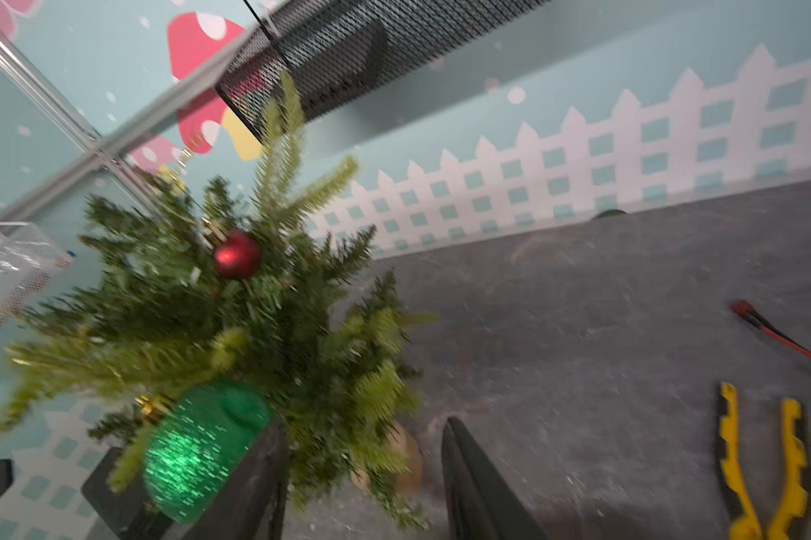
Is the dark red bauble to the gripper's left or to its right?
The dark red bauble? left.
